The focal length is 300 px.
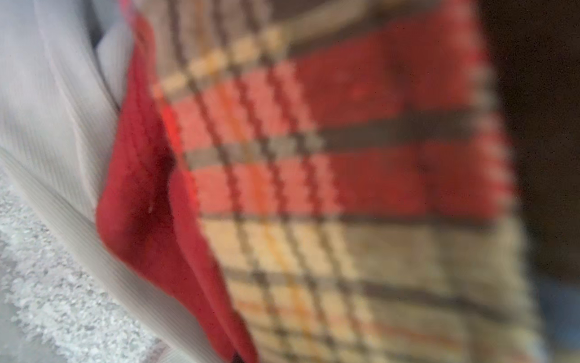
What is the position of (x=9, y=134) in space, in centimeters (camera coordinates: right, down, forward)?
(-8.0, -1.2, 7.8)

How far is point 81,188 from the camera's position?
85 mm

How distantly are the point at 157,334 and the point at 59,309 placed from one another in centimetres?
3.9

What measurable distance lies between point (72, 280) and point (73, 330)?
1.8cm

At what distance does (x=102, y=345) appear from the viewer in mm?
115

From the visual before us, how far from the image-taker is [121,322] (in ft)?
0.391

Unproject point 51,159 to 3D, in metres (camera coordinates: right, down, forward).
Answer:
(-0.069, -0.006, 0.081)

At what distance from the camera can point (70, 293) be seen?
0.367 feet

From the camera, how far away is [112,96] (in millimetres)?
75

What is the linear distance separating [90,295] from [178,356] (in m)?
0.042

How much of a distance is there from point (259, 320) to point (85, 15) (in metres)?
0.081

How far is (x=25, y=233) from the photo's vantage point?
10.6 centimetres

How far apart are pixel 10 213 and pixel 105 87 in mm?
73

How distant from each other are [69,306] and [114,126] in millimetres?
78

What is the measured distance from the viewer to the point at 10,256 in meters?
0.104

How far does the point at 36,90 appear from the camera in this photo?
75mm

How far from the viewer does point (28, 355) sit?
0.343 ft

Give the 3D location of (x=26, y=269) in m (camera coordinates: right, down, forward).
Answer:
(-0.099, 0.031, 0.106)
